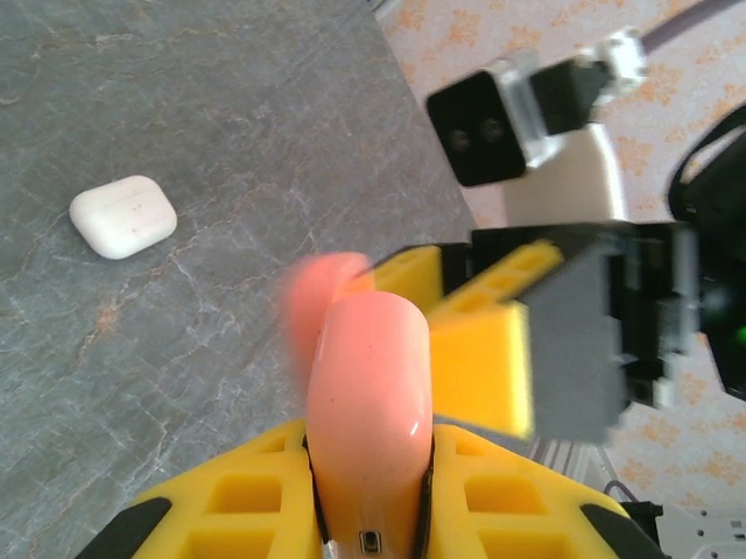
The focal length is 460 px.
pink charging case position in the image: <366, 360>
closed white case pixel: <122, 214>
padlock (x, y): Not in this picture.
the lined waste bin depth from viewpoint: Lined waste bin not visible.
